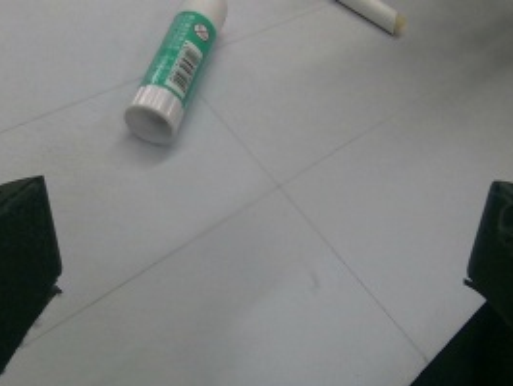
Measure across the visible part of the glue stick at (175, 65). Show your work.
Real span: about 2.2 cm
Edge pixels: (157, 56), (199, 77)
Span in pixels = sqrt((199 - 157)^2 + (77 - 56)^2) = 47 px
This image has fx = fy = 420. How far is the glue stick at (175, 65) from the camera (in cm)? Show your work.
Depth = focal length * real span / span in pixels = 420 * 2.2 / 47 = 19.7 cm
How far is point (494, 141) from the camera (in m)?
0.26
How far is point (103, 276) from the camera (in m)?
0.17
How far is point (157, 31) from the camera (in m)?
0.24
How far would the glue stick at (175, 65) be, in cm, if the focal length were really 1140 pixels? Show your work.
Depth = focal length * real span / span in pixels = 1140 * 2.2 / 47 = 53.4 cm
